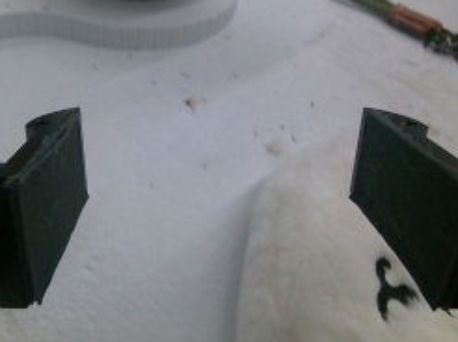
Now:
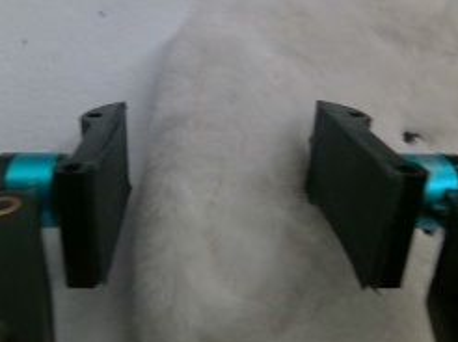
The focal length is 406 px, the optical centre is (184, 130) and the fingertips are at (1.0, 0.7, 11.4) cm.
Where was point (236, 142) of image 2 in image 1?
[304, 259]
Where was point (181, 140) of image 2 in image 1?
[265, 262]
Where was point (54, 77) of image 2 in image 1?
[171, 212]
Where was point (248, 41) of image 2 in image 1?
[312, 188]
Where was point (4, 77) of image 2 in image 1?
[137, 210]
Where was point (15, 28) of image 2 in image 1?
[145, 175]
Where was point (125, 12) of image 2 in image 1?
[220, 165]
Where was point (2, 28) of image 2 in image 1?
[136, 175]
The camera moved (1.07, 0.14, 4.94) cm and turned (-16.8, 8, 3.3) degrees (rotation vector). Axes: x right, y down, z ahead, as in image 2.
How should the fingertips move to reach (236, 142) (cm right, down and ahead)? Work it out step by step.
Same point in image 1: (304, 259)
Lens distortion: too large to triangulate
Depth by eye ≈ 10.9 cm
Right of the camera = (x - centre x) * depth / focal length = (236 - 184) * 10.9 / 406 = 1.4 cm
Down from the camera = (y - centre y) * depth / focal length = (142 - 130) * 10.9 / 406 = 0.3 cm
From the fingertips = (right, down, depth) - fingertips = (1.4, 0.3, 10.9) - (1.0, 0.7, 11.4) = (0.4, -0.4, -0.5) cm
Between the fingers? yes
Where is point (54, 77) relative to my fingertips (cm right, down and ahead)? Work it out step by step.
Same point in image 1: (171, 212)
Lens distortion: small
With the camera's turn undone = (171, 212) rotated by (16.8, -8, -3.3) degrees = (115, 94)
Shift in x = 115 - 54 = 61 px
Pixels from centre = 115 - 184 = -69 px
Depth = (focal length * move right - pixels from centre * move ahead) / shift = (406 * 1.07 - (-69) * 4.94) / 61 = (434.42 - (-340.86)) / 61 = 775.28 / 61 = 12.7 cm
Right of the camera = (x - centre x) * depth / focal length = (54 - 184) * 12.7 / 406 = -4.1 cm
Down from the camera = (y - centre y) * depth / focal length = (77 - 130) * 12.7 / 406 = -1.7 cm
From the fingertips = (right, down, depth) - fingertips = (-4.1, -1.7, 12.7) - (1.0, 0.7, 11.4) = (-5.1, -2.4, 1.3) cm
Between the fingers? no
